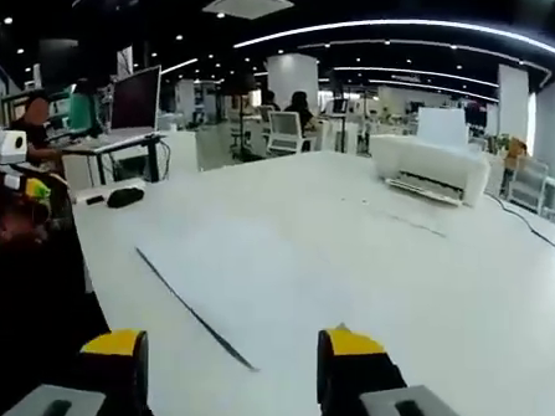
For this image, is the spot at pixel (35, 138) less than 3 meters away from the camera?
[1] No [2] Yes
2
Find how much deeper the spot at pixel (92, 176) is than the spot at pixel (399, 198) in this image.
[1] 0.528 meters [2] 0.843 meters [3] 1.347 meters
2
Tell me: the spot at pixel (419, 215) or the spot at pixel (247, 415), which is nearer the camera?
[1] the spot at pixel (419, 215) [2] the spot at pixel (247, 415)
2
